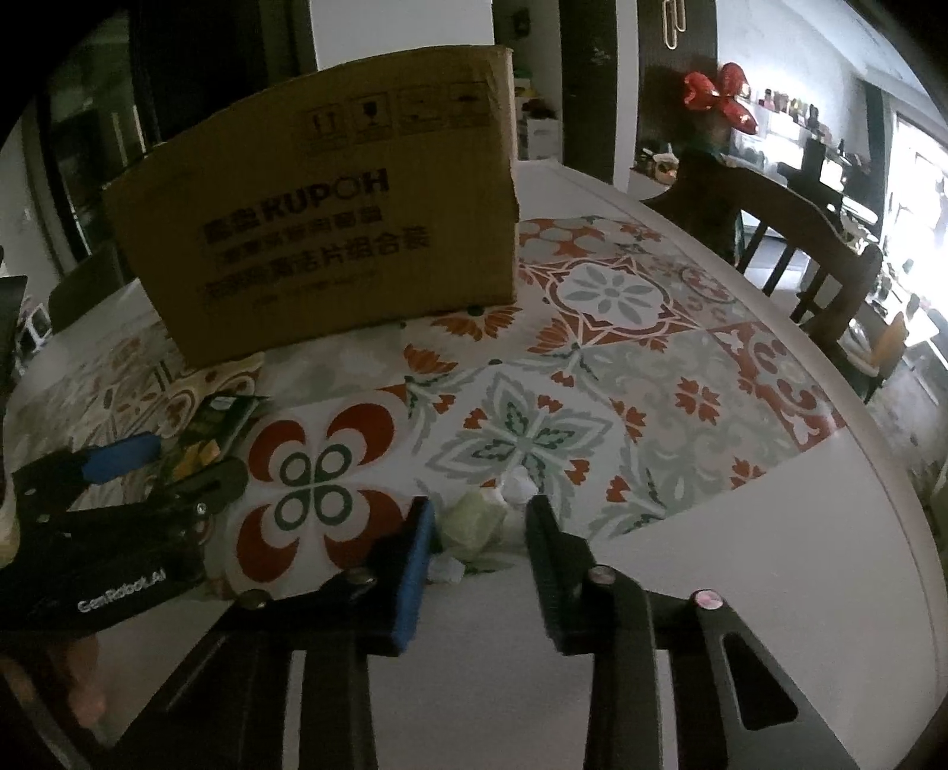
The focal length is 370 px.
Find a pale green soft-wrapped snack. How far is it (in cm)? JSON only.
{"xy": [468, 528], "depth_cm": 11.7}
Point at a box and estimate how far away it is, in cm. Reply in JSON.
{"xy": [347, 196], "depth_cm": 14.3}
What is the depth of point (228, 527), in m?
0.127
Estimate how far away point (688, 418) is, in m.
0.150
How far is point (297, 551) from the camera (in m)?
0.121
